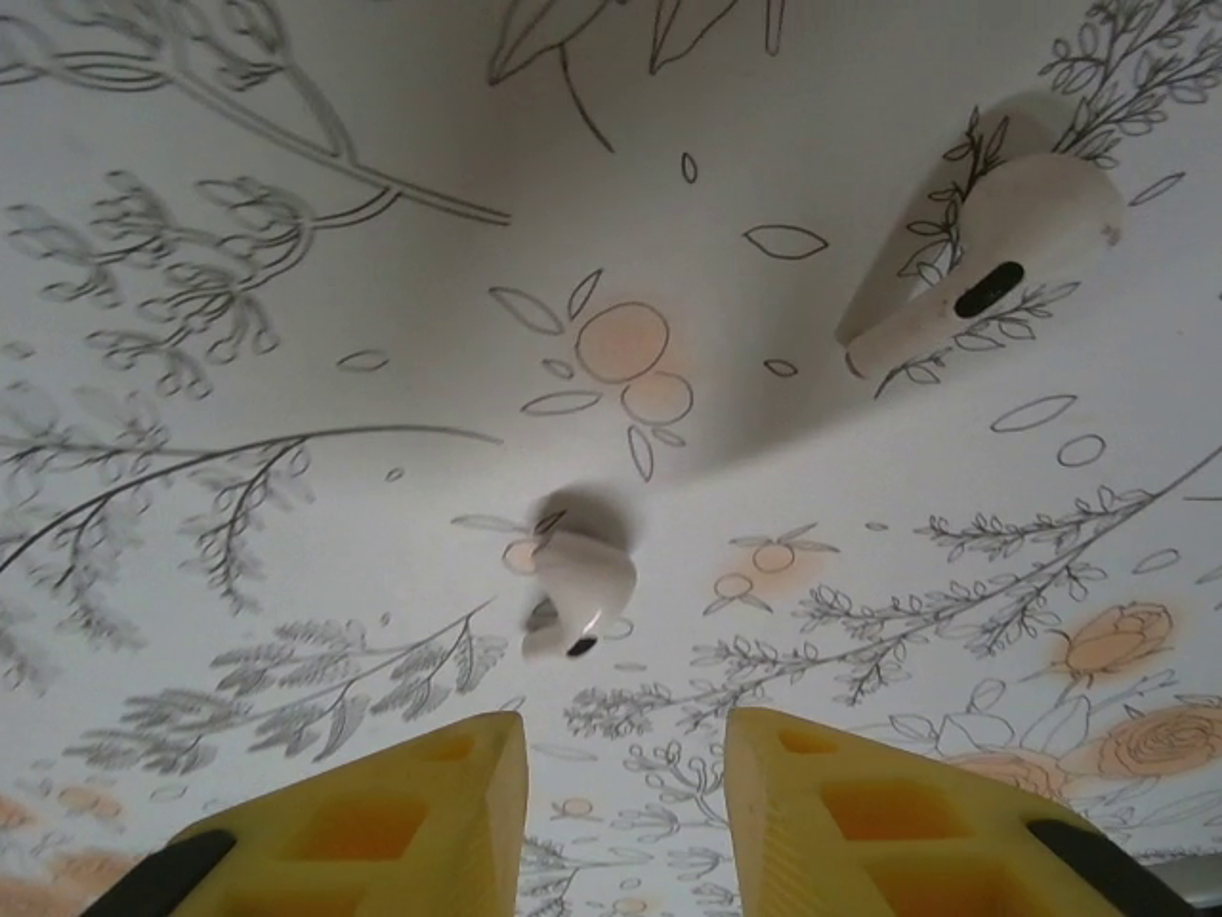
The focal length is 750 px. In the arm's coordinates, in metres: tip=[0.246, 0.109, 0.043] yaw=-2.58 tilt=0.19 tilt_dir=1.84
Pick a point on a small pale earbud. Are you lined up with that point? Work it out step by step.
Small pale earbud: pixel (587, 577)
Spot straight below the gripper: (632, 578)
Gap right in the picture: about -0.007 m
Gap up in the picture: about 0.001 m
Picture right, in the arm's axes = (cos(yaw), sin(yaw)) = (cos(-2.58), sin(-2.58)) = (-0.846, -0.533)
Picture up, in the arm's axes = (-sin(yaw), cos(yaw)) = (0.533, -0.846)
Move = gap right * picture right + gap up * picture up = -0.007 * (-0.846, -0.533) + 0.001 * (0.533, -0.846) = (0.006, 0.003) m
Target = tip + move = (0.246, 0.109) + (0.006, 0.003) = (0.252, 0.112) m
Length of the move = sqrt(0.006^2 + 0.003^2) = 0.007 m
Lined up (within 0.02 m)? 0.007 < 0.02, so yes
